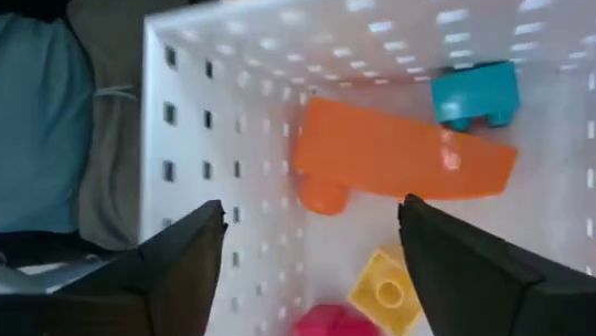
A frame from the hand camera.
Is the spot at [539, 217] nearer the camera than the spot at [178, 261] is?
no

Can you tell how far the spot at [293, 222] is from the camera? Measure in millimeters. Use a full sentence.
The camera is separated from the spot at [293, 222] by 208 mm.

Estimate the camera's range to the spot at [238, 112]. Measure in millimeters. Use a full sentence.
The camera is separated from the spot at [238, 112] by 158 mm.

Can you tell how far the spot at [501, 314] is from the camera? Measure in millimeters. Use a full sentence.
The spot at [501, 314] is at a depth of 66 mm.

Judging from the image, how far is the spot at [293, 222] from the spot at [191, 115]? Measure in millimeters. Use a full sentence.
A straight line from the spot at [293, 222] to the spot at [191, 115] would be 99 mm long.

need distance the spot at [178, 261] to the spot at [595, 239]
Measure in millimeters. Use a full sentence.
A straight line from the spot at [178, 261] to the spot at [595, 239] would be 170 mm long.

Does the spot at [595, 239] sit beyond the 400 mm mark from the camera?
no

